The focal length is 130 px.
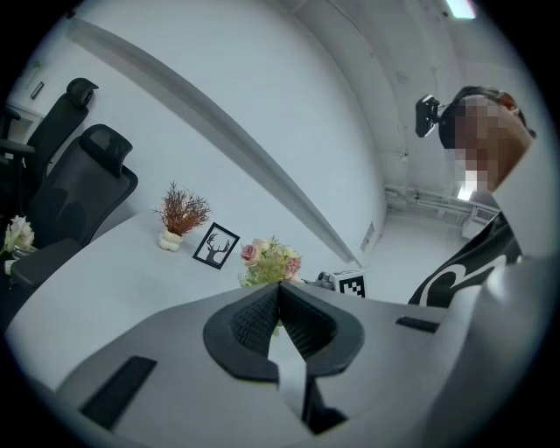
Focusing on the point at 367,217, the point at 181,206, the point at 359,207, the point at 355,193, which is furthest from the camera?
the point at 367,217

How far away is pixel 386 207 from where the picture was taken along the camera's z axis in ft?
8.45

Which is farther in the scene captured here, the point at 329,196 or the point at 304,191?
the point at 329,196

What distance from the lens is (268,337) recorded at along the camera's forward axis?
0.08 meters

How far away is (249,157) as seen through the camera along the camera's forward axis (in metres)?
0.91

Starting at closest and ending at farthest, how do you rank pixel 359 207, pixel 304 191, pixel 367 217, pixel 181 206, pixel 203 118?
pixel 181 206, pixel 203 118, pixel 304 191, pixel 359 207, pixel 367 217

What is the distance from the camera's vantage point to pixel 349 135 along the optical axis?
48.99 inches

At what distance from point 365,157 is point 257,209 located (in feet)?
5.46

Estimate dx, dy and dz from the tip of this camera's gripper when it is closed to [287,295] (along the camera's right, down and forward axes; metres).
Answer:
(-0.001, 0.004, -0.016)

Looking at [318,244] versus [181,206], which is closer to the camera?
[181,206]

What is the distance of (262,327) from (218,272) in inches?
23.79

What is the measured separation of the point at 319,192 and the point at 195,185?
1.00 m

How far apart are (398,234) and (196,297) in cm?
357.0

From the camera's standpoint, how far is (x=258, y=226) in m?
1.09

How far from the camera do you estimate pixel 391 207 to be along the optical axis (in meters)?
2.58

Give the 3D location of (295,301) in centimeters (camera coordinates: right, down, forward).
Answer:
(1.2, 5.8, 8.5)

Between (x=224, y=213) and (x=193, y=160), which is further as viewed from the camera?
(x=224, y=213)

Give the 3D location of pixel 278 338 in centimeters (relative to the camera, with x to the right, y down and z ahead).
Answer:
(0.2, 42.8, 38.6)

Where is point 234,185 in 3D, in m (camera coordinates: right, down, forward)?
(-0.310, -0.257, 0.902)

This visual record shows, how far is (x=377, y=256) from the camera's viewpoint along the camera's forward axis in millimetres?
2441

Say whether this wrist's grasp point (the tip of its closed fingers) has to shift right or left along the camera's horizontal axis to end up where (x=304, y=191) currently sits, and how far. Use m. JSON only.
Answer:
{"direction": "right", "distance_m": 0.203}

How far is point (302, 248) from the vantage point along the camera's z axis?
145.3 centimetres

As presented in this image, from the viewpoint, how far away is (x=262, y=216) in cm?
108.9

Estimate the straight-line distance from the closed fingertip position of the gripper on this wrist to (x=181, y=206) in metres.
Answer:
0.53

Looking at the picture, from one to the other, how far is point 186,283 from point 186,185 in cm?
62.6

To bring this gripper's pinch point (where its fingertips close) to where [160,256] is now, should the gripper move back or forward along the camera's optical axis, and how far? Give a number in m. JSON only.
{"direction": "forward", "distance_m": 0.274}

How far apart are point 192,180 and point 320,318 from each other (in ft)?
3.09
